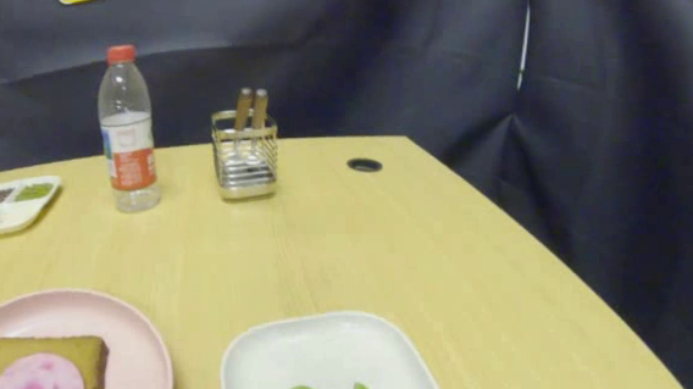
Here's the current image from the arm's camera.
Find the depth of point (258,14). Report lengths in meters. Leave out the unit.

0.732

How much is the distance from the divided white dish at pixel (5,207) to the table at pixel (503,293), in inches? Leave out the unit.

25.3

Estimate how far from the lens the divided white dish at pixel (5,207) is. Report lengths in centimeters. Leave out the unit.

39.7

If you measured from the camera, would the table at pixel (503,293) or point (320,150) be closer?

table at pixel (503,293)

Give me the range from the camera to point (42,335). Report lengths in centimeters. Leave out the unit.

22.7

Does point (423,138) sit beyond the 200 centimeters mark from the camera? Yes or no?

No

